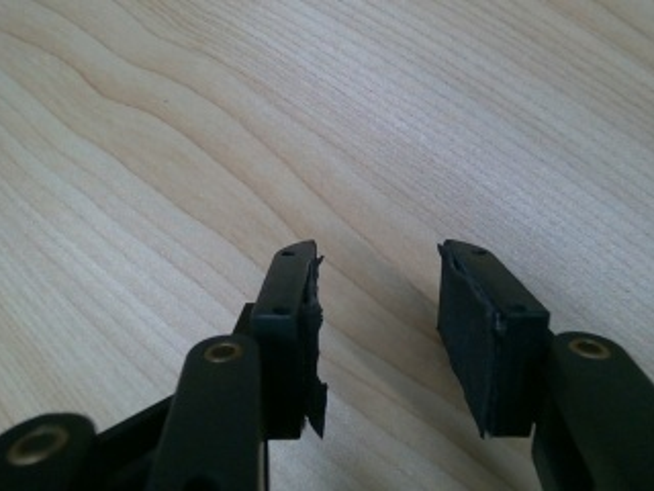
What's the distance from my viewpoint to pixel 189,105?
around 0.145 meters

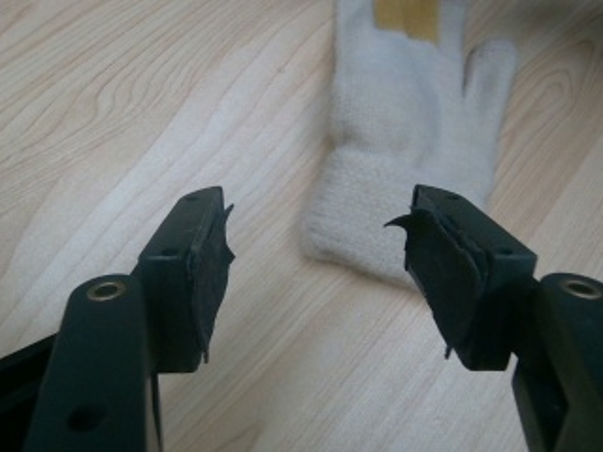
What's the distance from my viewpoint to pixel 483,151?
around 0.215 meters

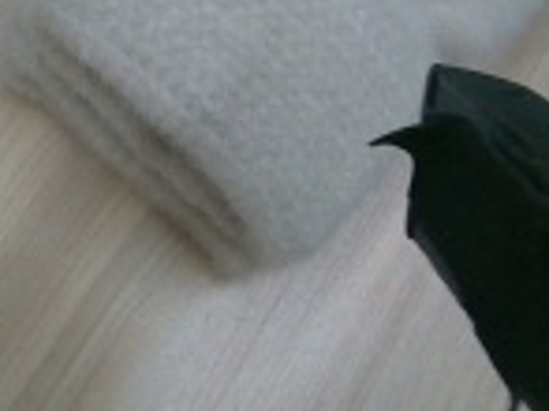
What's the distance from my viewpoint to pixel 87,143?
around 0.165 meters

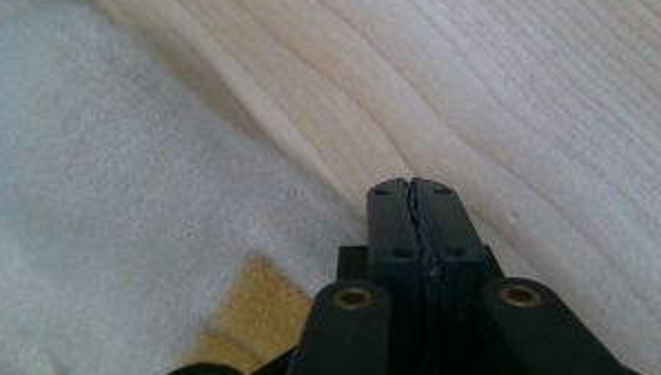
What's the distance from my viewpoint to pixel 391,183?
around 0.116 meters

